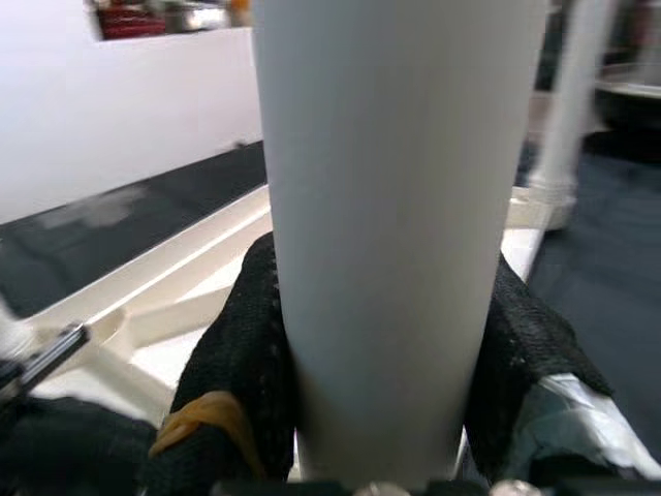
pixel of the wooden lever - not in frame
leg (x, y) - (397, 227)
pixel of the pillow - not visible
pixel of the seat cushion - no seat cushion in this image
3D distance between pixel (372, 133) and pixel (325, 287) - 21 millimetres
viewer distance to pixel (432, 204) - 52 millimetres
